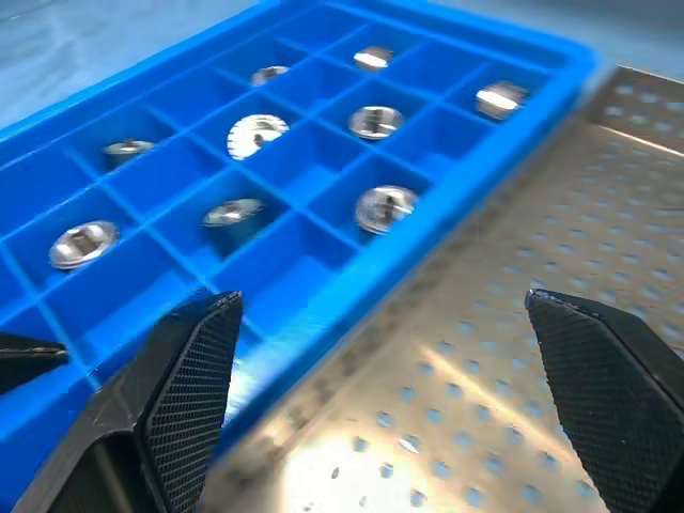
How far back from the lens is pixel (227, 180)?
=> 9.6 inches
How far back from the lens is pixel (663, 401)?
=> 2.4 inches
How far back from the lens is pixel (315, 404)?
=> 7.4 inches
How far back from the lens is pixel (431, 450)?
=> 7.3 inches
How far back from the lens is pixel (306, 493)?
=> 7.0 inches
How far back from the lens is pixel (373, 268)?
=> 6.9 inches
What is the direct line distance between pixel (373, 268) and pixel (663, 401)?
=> 4.7 inches
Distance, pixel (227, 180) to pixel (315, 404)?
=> 5.3 inches
